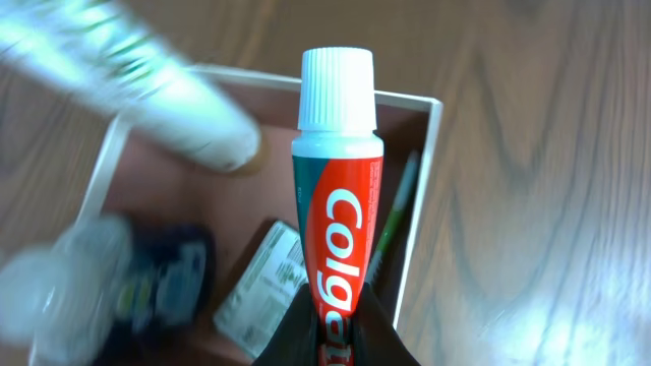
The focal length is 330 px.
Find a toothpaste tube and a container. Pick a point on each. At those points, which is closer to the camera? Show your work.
Toothpaste tube: pixel (338, 148), depth: about 6.5 cm
Container: pixel (247, 201), depth: about 27.4 cm
Compare the depths: 6.5 < 27.4
Answer: toothpaste tube
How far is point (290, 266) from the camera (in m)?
0.228
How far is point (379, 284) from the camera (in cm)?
23.8
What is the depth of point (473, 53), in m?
0.264
